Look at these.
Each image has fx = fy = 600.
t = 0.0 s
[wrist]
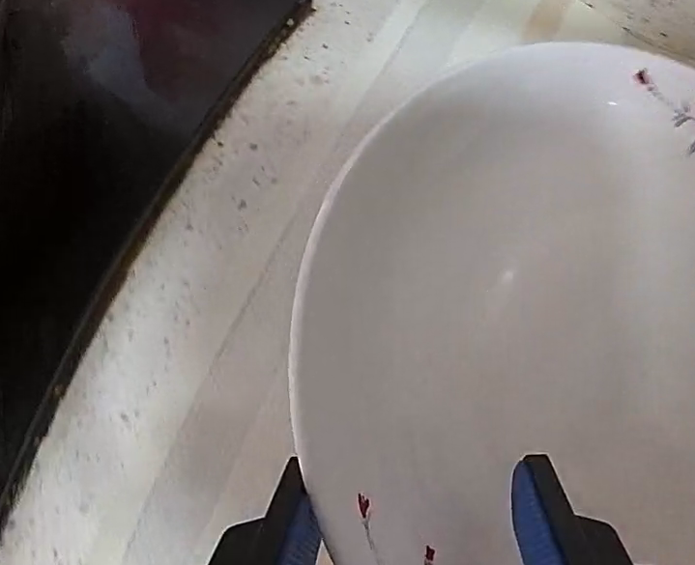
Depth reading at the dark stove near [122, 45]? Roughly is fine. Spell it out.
twenty centimetres

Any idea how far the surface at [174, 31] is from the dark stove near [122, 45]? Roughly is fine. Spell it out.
two centimetres

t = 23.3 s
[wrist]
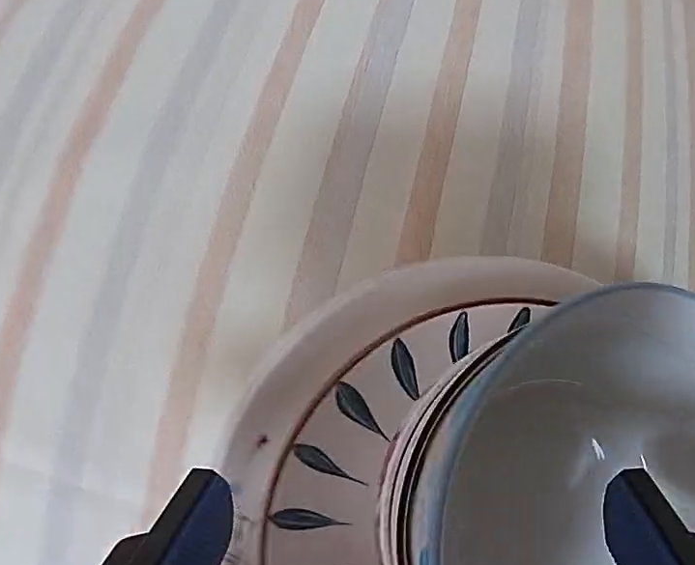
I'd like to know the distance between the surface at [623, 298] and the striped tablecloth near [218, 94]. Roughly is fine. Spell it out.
twenty centimetres

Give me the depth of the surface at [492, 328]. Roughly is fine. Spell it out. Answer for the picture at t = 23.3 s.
nineteen centimetres

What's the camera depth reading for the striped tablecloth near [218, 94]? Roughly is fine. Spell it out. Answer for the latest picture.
twenty-five centimetres

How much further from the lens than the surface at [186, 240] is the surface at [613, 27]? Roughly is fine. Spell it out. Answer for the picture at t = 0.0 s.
six centimetres

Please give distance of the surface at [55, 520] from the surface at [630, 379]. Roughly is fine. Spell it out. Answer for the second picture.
twenty-one centimetres

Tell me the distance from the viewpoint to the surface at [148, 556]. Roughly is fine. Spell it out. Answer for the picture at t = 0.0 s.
fifteen centimetres

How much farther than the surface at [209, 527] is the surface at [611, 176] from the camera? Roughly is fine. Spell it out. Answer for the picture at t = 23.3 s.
sixteen centimetres

